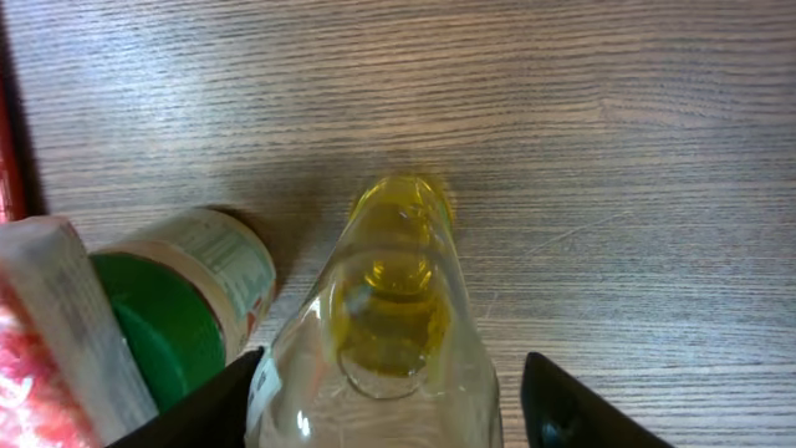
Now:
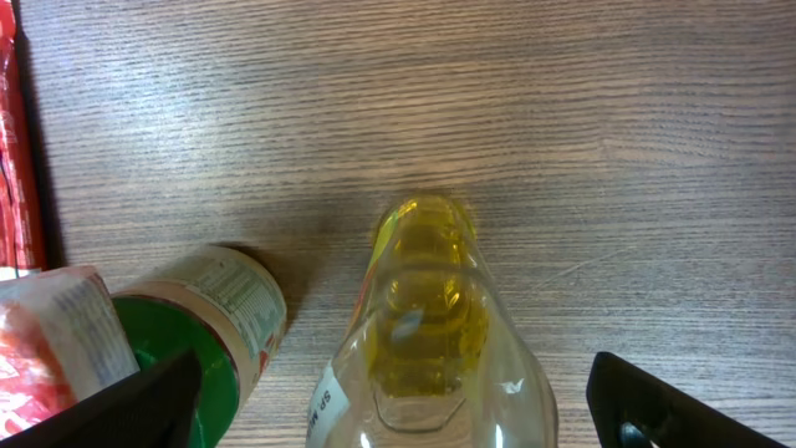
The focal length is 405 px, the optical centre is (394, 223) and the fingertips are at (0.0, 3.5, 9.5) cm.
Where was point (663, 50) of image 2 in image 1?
[668, 3]
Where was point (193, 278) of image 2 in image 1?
[177, 238]
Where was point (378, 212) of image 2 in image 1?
[369, 174]
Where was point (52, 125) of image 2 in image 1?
[29, 80]
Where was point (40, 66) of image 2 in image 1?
[12, 16]
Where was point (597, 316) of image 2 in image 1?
[591, 282]
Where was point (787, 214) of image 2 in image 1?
[788, 178]
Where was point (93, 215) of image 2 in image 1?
[76, 177]
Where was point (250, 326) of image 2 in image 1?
[236, 287]
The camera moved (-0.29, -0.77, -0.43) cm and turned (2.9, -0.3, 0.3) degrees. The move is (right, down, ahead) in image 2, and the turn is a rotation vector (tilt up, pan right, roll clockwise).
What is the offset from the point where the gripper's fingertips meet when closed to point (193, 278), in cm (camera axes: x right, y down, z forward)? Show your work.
In image 1: (177, 238)
Lens distortion: small
Corrected for the turn = (177, 238) rotated by (-2.9, 0.3, -0.3) degrees = (179, 260)
Parallax in y = 260 - 278 = -18 px
Pixels from centre = 260 - 223 = 37 px
Depth = (focal length × move down - pixels from centre × move ahead) / parallax = (405 × (-0.77) - 37 × (-0.43)) / (-18) = (-311.85 - (-15.91)) / (-18) = -295.94 / (-18) = 16.4 cm
Right of the camera = (x - centre x) × depth / focal length = (193 - 394) × 16.4 / 405 = -8.1 cm
Down from the camera = (y - centre y) × depth / focal length = (278 - 223) × 16.4 / 405 = 2.2 cm
Offset = (right, down, depth) - fingertips = (-8.1, 2.2, 16.4) - (0.0, 3.5, 9.5) = (-8.1, -1.3, 6.9) cm
Between the fingers? no
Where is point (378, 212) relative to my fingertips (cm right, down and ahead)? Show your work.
In image 1: (369, 174)
Lens distortion: small
Corrected for the turn = (369, 174) rotated by (-2.9, 0.3, -0.3) degrees = (371, 195)
Parallax in y = 195 - 212 = -17 px
Pixels from centre = 195 - 223 = -28 px
Depth = (focal length × move down - pixels from centre × move ahead) / parallax = (405 × (-0.77) - (-28) × (-0.43)) / (-17) = (-311.85 - 12.04) / (-17) = -323.89 / (-17) = 19.1 cm
Right of the camera = (x - centre x) × depth / focal length = (378 - 394) × 19.1 / 405 = -0.8 cm
Down from the camera = (y - centre y) × depth / focal length = (212 - 223) × 19.1 / 405 = -0.5 cm
Offset = (right, down, depth) - fingertips = (-0.8, -0.5, 19.1) - (0.0, 3.5, 9.5) = (-0.8, -4.0, 9.6) cm
Between the fingers? no
